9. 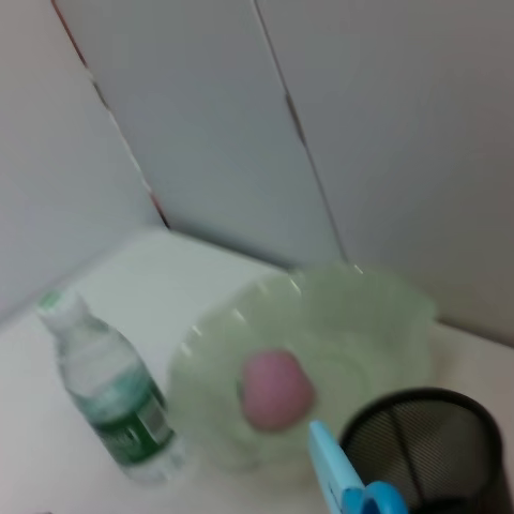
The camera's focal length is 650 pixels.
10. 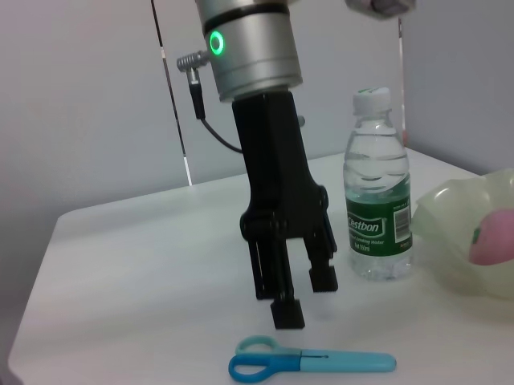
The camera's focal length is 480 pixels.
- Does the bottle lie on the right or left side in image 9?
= left
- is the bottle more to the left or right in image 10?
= right
